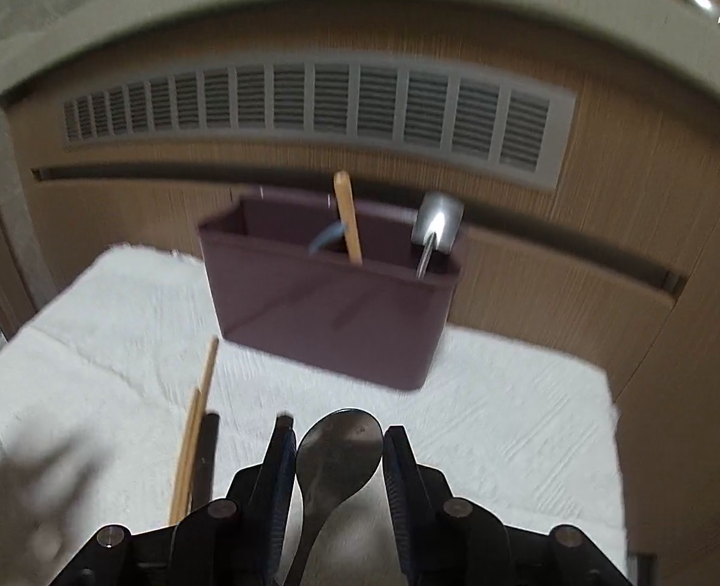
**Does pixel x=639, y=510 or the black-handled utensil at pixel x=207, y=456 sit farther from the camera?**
pixel x=639, y=510

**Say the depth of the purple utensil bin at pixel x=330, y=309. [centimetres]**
25.5

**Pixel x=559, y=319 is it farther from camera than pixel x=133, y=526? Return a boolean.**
true

